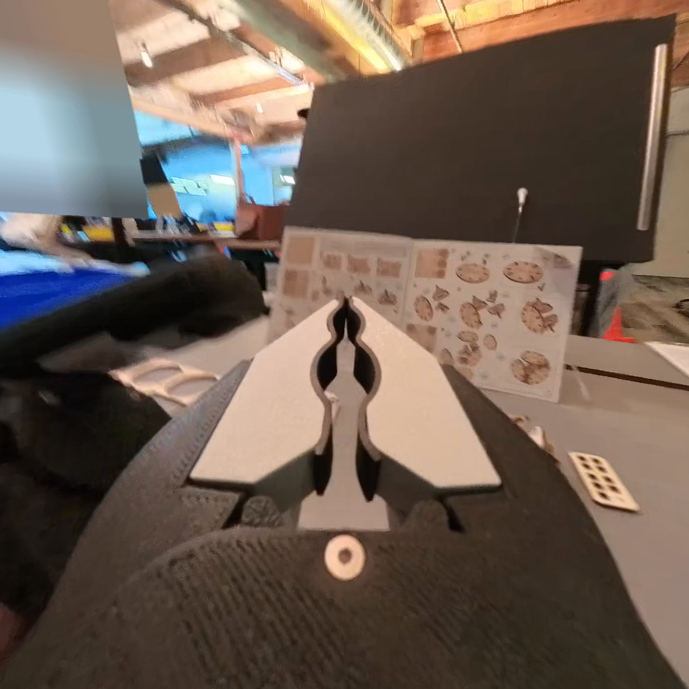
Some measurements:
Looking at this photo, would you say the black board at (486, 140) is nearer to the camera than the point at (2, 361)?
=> No.
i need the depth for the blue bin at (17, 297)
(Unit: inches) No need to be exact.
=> 14 inches.
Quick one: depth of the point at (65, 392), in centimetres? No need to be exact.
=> 13 centimetres.
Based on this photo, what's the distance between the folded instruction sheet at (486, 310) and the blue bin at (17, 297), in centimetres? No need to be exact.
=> 52 centimetres.
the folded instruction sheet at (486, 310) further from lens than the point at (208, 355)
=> No.
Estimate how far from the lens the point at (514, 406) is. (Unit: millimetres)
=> 346 millimetres.
